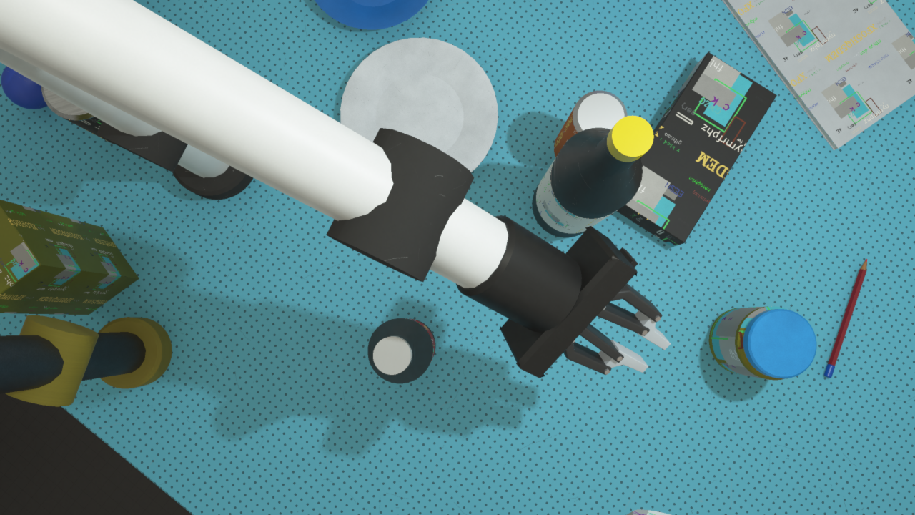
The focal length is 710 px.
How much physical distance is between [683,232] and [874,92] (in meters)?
0.289

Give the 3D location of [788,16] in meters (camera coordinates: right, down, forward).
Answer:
(0.382, -0.278, 0.824)

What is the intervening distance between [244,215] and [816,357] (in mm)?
662

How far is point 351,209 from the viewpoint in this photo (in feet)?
1.381

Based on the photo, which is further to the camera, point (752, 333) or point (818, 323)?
point (818, 323)

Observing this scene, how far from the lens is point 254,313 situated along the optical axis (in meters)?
0.797

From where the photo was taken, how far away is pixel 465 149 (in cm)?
80.5

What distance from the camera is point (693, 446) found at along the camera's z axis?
0.789 metres

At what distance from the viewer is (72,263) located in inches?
26.19

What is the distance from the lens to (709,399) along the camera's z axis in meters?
0.793

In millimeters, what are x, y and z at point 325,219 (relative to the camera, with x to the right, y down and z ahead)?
(-149, -42, 807)

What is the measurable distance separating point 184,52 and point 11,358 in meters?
0.312

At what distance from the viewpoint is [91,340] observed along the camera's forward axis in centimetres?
61.6

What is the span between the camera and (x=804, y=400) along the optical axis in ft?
2.606

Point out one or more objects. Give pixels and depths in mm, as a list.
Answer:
- bottle (401, 350): 566 mm
- pencil (846, 320): 795 mm

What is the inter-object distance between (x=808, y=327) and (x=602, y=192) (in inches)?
10.73

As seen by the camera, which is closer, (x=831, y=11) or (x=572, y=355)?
(x=572, y=355)
